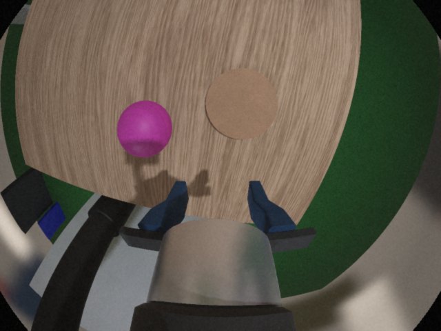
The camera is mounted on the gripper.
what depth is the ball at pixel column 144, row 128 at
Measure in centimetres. 13.7
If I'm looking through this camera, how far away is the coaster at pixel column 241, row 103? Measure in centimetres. 18.3
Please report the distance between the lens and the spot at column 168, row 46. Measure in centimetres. 15.0
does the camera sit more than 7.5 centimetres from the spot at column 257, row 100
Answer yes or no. Yes.
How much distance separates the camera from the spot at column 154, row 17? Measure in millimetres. 127
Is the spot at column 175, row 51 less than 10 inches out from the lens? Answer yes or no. Yes.
